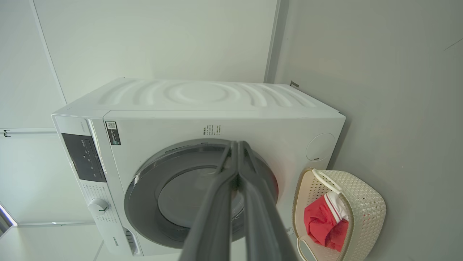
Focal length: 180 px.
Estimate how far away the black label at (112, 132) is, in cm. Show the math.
True span ≈ 6.0 cm
Endpoints: (110, 121), (115, 144)
Apparent span = √((115 − 110)² + (144 − 121)²) = 24 px
Distance from the camera = focal length × true span ÷ apparent span = 180 × 6.0 ÷ 24 = 45.0 cm
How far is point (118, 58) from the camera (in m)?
0.850
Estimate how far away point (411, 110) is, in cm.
38.6
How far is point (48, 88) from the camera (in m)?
0.852
